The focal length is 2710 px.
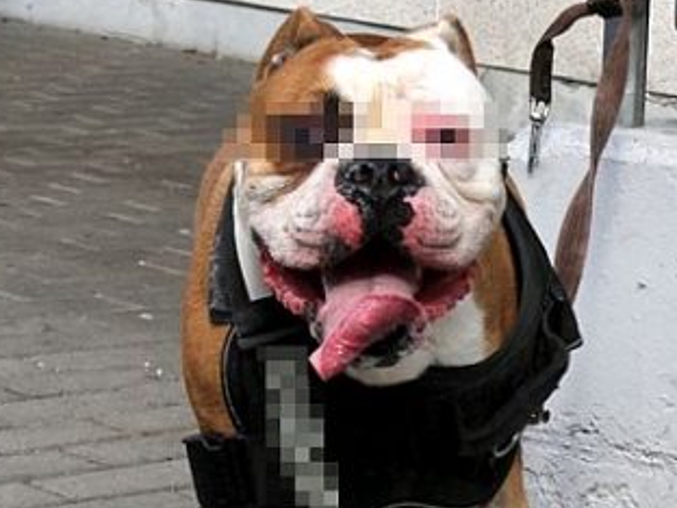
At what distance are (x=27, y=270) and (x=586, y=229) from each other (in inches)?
133

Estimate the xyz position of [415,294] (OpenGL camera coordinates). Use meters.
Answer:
(0.12, -0.06, -4.05)

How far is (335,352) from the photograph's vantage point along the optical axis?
400 cm

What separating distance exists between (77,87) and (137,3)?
163cm

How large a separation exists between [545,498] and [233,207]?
1.81m

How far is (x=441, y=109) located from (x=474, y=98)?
0.24 feet

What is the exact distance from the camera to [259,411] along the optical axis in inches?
172

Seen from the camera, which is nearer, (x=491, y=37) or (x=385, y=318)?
(x=385, y=318)

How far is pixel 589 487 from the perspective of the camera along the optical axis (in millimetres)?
5892

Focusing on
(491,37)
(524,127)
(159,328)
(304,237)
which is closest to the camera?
(304,237)

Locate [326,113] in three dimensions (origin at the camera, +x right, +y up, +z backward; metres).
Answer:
(-0.02, 0.21, -4.01)

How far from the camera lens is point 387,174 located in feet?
12.8

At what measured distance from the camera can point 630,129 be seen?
5.91m

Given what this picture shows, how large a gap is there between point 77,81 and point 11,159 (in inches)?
84.0

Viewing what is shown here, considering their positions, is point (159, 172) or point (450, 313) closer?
point (450, 313)

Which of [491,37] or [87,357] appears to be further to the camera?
[491,37]

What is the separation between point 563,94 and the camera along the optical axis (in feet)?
34.0

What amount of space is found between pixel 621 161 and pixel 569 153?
0.49ft

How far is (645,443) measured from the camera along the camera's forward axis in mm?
5750

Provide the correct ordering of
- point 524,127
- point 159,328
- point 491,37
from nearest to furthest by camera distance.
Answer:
1. point 524,127
2. point 159,328
3. point 491,37

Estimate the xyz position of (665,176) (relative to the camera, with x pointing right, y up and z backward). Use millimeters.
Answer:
(685, 162, -5682)

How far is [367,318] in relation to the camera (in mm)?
3980

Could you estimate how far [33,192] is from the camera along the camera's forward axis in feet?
33.6
